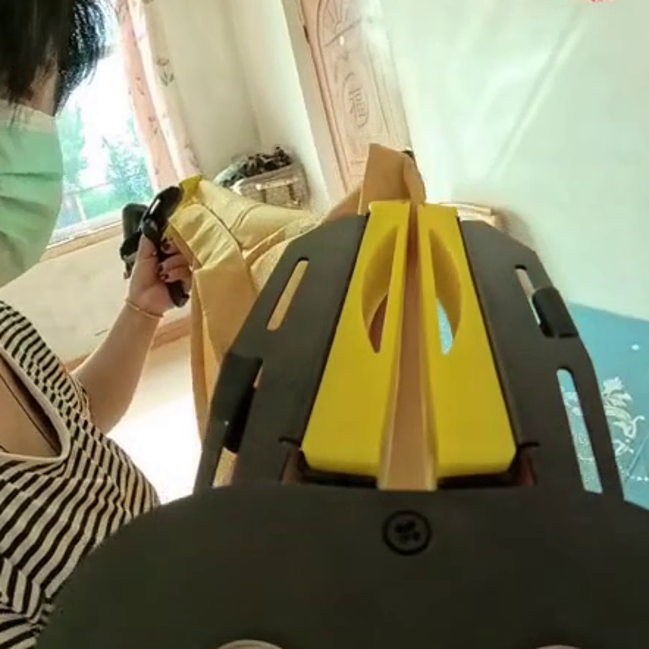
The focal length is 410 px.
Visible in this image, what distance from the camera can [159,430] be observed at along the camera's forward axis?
108.65 inches

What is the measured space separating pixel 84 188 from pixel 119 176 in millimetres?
334

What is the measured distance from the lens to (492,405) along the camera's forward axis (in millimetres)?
68

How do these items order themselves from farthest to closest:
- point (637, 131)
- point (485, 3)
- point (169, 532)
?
point (485, 3)
point (637, 131)
point (169, 532)

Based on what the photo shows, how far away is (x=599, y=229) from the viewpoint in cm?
101.1

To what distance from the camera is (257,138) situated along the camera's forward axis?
3274 millimetres

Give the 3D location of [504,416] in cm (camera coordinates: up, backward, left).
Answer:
(-1.7, -6.6, -3.0)

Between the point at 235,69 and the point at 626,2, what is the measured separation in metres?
3.194

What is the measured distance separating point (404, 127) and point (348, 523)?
6.434 ft

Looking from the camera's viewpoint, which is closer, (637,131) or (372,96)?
(637,131)

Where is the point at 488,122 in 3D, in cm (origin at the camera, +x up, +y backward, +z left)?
(66.9, -119.1, -54.4)

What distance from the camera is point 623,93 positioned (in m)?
0.723

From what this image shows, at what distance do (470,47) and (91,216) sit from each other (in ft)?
11.042

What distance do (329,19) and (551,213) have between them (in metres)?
1.667

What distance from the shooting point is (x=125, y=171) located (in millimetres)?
3266

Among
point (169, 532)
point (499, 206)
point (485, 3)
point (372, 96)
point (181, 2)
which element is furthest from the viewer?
point (181, 2)

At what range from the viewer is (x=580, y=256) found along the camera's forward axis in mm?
1129

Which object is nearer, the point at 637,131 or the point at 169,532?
the point at 169,532

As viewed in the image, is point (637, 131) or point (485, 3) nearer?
point (637, 131)

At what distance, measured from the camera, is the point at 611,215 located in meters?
0.949

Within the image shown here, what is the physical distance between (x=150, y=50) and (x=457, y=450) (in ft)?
12.170

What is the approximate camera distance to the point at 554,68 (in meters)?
0.858

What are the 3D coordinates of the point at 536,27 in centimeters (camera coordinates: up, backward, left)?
(80.8, -82.9, -57.4)
